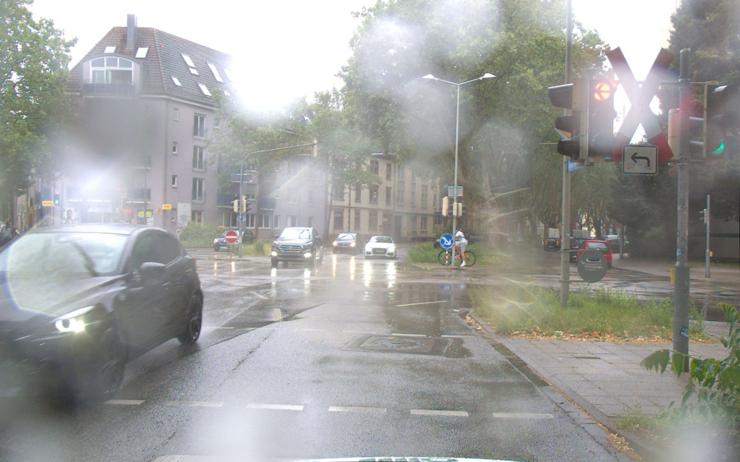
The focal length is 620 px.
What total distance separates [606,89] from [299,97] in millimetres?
52576

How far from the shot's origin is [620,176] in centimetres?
708

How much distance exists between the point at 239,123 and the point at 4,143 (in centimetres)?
2098

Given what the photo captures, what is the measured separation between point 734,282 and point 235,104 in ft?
165

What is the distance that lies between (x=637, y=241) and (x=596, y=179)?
41.7 m

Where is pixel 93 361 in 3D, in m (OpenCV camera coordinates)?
(-2.48, 1.12, 5.46)

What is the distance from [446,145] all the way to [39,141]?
25.0 meters

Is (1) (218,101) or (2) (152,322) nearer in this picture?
(2) (152,322)

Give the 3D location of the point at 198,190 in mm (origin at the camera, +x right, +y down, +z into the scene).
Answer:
(-16041, -3133, 56120)

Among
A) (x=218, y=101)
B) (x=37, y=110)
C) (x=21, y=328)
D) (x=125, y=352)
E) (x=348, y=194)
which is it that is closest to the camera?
(x=21, y=328)

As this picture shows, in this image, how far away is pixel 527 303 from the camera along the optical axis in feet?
33.6

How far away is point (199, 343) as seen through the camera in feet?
25.9

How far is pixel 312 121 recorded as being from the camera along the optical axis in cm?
6503

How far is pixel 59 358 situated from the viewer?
17.5 ft

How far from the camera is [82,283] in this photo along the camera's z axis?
543 centimetres

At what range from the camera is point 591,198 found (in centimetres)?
728

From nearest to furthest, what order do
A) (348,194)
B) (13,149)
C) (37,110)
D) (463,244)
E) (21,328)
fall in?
(21,328), (463,244), (13,149), (37,110), (348,194)

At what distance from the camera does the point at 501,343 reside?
9.00m

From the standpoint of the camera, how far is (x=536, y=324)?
31.1 feet

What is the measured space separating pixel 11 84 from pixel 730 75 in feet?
137

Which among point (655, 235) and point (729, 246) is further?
point (655, 235)

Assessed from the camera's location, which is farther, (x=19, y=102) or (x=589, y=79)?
(x=19, y=102)

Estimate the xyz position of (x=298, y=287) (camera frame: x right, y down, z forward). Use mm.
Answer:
(-3285, 2427, 26287)
